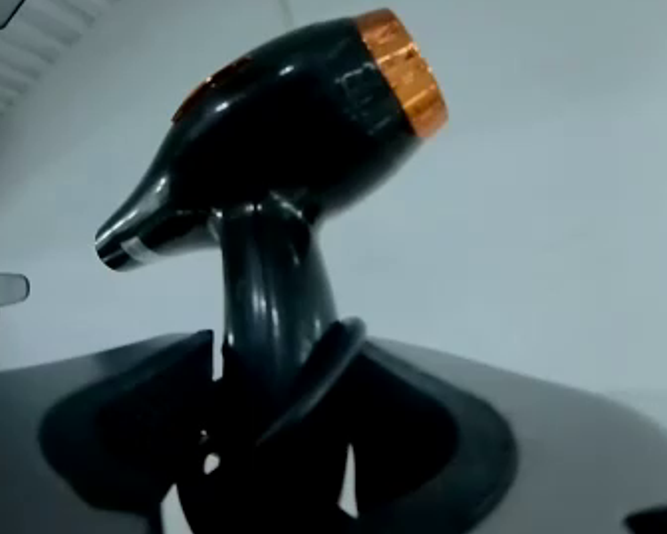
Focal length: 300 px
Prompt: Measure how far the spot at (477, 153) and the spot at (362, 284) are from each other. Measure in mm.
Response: Best guess: 380mm.

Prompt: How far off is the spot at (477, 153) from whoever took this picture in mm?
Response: About 601mm.

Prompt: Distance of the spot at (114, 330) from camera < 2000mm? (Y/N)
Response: Y

